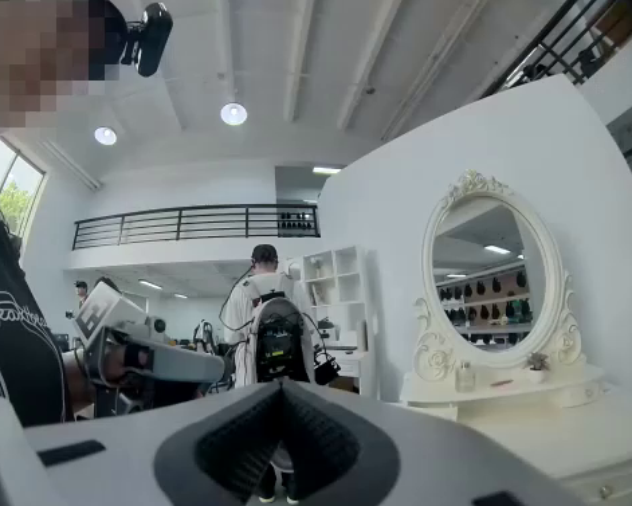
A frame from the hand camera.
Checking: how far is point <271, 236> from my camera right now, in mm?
4194 mm
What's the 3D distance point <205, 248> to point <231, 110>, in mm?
2935 mm
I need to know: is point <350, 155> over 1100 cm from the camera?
No
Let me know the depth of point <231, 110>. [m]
3.582 m
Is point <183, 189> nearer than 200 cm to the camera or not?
No
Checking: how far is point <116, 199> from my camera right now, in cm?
362.2 cm
